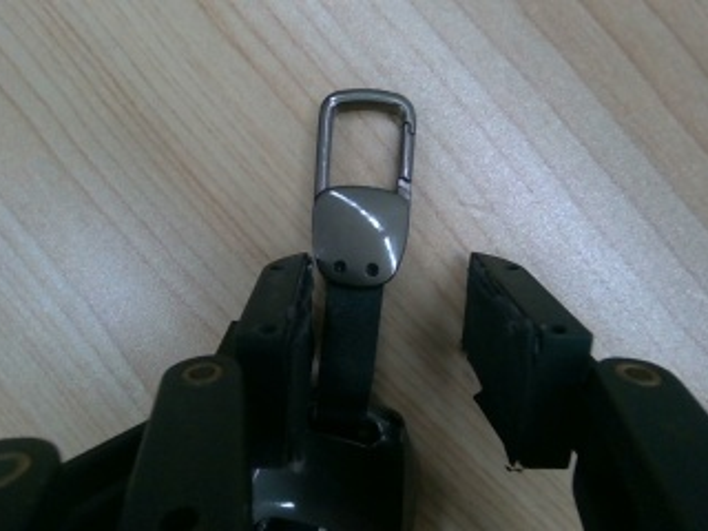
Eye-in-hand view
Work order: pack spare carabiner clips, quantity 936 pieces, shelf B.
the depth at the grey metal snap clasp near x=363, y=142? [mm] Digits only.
110
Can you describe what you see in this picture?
Two dark gripper fingers reach over a pale wood-grain surface, with a grey metal clip on a black strap attached to a glossy dark object lying by the left finger.
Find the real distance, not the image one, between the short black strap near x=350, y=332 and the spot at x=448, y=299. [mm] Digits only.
29
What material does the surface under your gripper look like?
Wood
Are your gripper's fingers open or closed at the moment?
Open, spread apart
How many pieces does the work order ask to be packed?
The work order asks for 936 pieces.
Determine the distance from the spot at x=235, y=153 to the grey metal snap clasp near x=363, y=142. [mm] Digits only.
30
